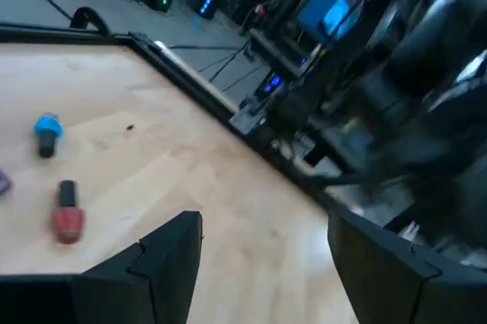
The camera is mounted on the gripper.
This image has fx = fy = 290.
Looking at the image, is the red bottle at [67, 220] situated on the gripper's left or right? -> left
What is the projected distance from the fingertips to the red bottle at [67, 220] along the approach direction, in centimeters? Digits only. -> 11.9
